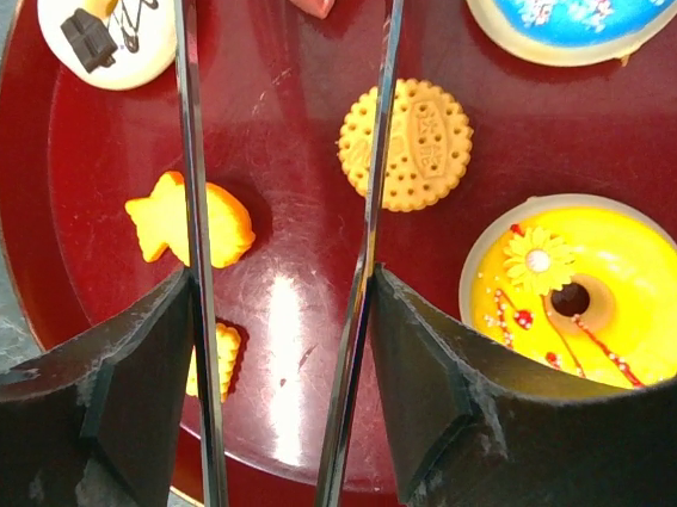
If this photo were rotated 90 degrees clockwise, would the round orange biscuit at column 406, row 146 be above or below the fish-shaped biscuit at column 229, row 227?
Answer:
below
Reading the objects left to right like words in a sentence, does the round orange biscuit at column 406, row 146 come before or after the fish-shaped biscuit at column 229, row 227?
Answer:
after
